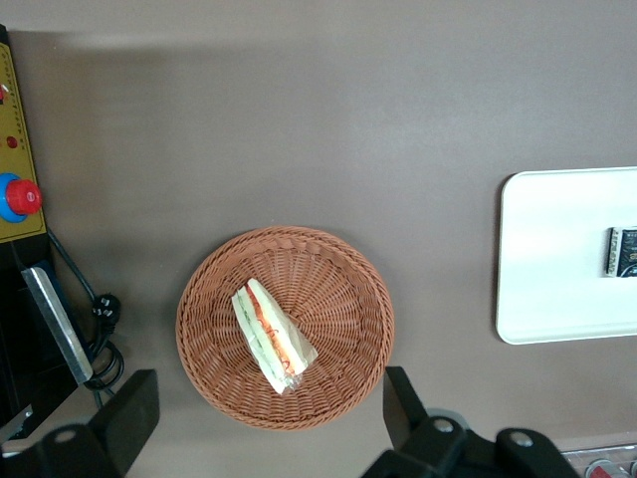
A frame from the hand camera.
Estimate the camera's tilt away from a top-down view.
11°
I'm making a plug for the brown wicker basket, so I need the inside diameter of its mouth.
27.3 cm
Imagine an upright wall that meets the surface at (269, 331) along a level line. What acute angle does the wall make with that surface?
49°
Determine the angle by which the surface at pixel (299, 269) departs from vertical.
86°
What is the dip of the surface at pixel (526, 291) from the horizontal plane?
1°
